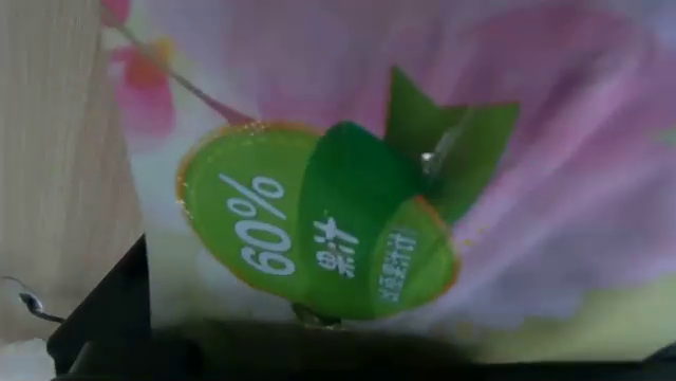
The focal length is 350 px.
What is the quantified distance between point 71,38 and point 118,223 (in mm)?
131

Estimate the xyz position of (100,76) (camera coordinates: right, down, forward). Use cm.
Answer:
(-14.1, -6.7, 20.5)

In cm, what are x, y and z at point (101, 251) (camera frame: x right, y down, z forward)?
(-19.6, 5.3, 28.7)

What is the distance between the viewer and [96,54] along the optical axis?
19.9cm

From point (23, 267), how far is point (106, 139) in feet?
0.749

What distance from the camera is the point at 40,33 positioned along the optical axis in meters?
0.207

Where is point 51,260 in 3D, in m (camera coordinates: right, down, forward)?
(-0.268, 0.068, 0.321)

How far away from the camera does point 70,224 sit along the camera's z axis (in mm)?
286

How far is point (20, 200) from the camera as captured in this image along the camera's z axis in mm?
295

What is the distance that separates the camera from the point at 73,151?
0.801 feet

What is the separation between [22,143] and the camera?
0.259 m

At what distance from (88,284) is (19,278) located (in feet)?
0.353

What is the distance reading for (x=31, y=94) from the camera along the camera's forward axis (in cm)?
23.3

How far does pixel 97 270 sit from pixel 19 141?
0.120 metres

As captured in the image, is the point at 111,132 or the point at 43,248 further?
the point at 43,248

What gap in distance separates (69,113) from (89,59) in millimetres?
49

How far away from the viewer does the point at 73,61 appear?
0.208 meters

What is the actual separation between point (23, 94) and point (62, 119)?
0.109ft

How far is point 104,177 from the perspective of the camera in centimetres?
24.5
